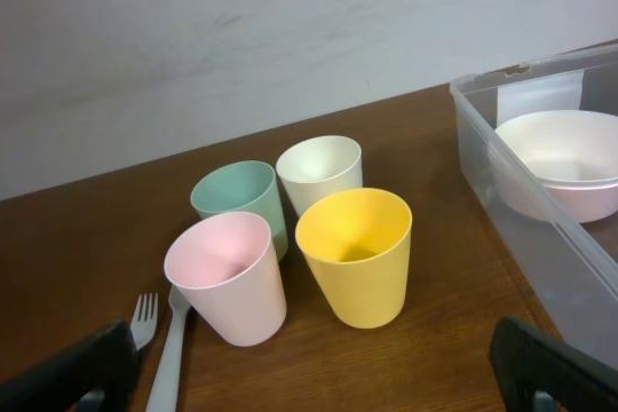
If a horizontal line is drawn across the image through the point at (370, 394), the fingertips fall above it.
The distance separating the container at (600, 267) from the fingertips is 0.155 metres.
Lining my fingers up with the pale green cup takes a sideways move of 0.078 metres to the left.
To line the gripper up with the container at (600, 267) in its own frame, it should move 0.133 metres to the right and 0.030 metres down.
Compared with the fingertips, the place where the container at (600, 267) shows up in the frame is higher.
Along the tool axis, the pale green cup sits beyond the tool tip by 0.266 metres.
